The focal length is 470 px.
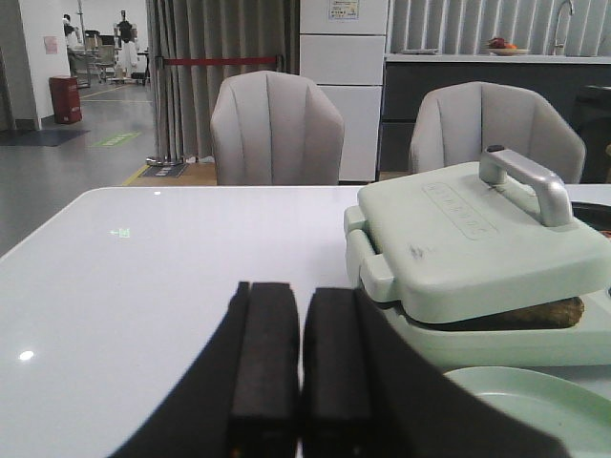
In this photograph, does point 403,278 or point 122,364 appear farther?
point 122,364

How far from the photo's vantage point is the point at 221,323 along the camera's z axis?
0.312ft

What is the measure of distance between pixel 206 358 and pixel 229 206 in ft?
2.398

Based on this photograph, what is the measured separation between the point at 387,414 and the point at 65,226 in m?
0.737

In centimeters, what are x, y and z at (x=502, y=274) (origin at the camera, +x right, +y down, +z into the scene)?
(14.6, 5.0, 35.2)

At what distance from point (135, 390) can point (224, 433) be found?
1.173 feet

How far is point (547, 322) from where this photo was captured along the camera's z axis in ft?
1.209

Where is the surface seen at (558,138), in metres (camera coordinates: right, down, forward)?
(0.702, -0.192, 1.312)

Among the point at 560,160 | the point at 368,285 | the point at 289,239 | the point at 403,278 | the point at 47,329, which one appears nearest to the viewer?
the point at 403,278

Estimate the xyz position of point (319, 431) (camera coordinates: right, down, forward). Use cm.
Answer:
(0.2, 3.6, 7.6)

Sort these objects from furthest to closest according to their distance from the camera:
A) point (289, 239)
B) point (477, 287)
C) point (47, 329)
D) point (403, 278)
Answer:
point (289, 239) → point (47, 329) → point (403, 278) → point (477, 287)

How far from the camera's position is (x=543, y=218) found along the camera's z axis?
39.4cm

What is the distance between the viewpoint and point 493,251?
37.5 centimetres

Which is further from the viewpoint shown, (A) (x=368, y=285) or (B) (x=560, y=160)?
(B) (x=560, y=160)

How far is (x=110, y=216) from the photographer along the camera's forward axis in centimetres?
75.2

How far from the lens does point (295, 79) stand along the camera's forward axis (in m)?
1.785

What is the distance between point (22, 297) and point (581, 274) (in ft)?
1.774

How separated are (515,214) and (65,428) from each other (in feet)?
1.315

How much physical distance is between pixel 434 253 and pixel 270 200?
476mm

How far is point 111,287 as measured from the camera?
53.4 centimetres

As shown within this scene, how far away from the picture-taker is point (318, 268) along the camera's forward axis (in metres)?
0.585

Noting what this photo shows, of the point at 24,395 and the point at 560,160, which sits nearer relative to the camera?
the point at 24,395

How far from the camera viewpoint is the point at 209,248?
639mm
